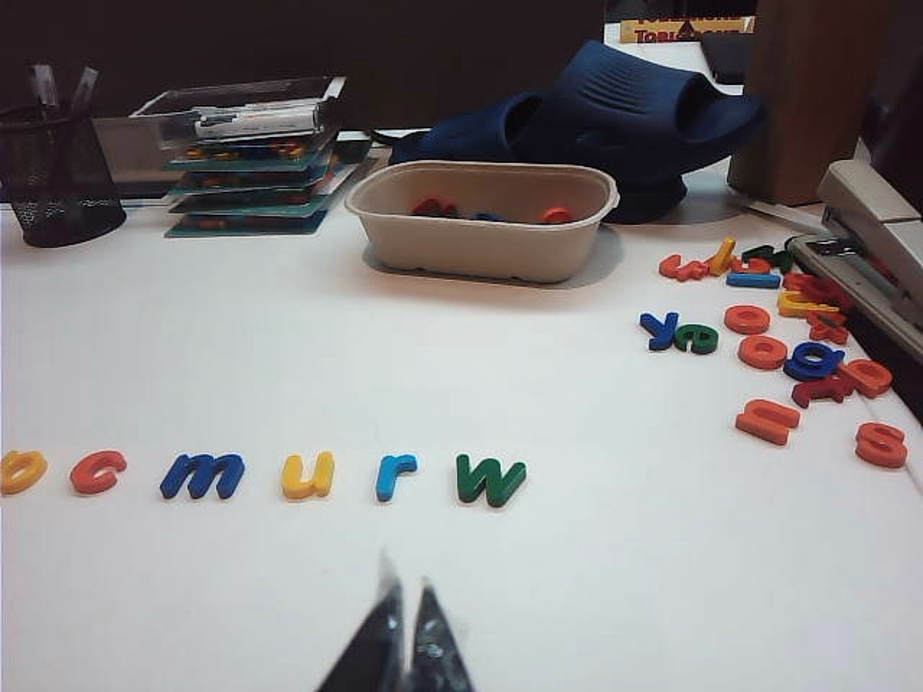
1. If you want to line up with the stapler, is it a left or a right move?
right
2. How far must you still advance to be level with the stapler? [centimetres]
31.0
